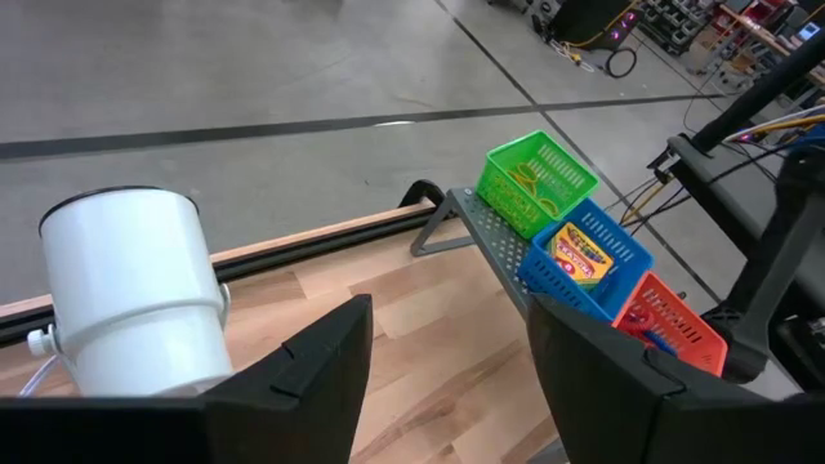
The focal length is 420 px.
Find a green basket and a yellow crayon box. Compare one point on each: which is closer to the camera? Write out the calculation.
Green basket: pixel (562, 181), depth ~ 57.4 cm
Yellow crayon box: pixel (576, 253), depth ~ 48.0 cm
Comparison: 48.0 < 57.4
Closer to the camera: yellow crayon box
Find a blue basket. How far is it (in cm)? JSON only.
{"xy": [548, 281], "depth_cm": 44.1}
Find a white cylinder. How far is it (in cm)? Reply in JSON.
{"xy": [135, 291], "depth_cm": 27.5}
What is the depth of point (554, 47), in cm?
422.8
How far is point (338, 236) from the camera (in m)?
0.559
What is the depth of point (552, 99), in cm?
340.9
